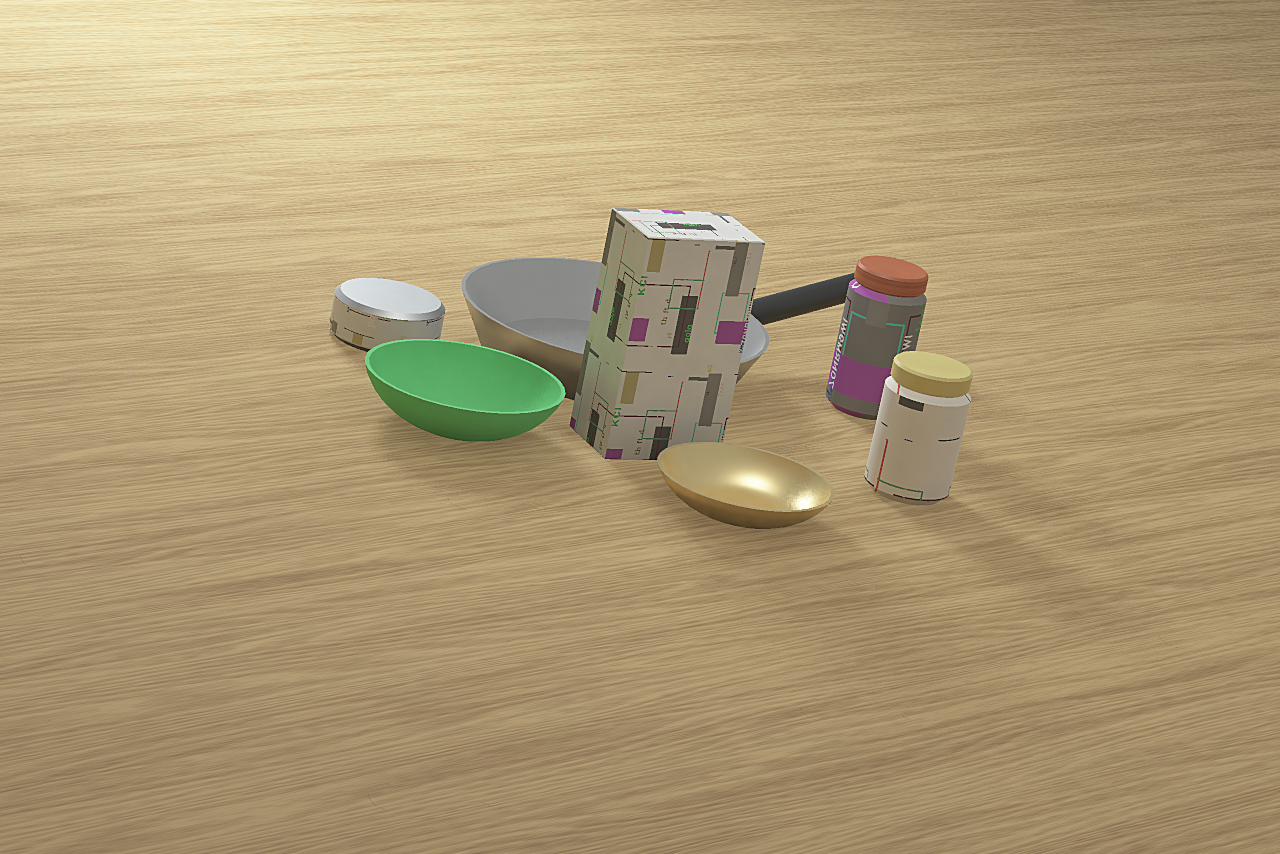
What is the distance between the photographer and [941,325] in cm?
340.1

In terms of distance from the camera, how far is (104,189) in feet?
10.88

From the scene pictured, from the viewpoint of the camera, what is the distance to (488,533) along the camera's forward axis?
2756 mm

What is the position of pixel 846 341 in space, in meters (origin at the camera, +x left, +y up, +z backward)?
(-0.158, 0.065, -3.121)

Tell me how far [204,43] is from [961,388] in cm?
111.2

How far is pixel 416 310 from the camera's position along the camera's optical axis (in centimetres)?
306.2

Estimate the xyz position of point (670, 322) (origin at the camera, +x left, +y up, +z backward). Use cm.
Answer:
(-2.2, 7.5, -291.6)

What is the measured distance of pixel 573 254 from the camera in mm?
3392

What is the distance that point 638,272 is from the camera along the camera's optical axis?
2.90m

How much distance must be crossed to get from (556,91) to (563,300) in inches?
27.35

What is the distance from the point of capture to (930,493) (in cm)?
296.5

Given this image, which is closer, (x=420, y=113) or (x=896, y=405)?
(x=896, y=405)

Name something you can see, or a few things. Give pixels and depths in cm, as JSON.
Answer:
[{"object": "jar", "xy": [875, 331], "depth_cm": 310.5}]

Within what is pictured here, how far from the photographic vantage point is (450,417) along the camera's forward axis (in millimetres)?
2872

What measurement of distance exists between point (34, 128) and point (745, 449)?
0.82m

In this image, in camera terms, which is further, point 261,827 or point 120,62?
point 120,62

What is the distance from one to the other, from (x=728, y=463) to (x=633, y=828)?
24.06 inches
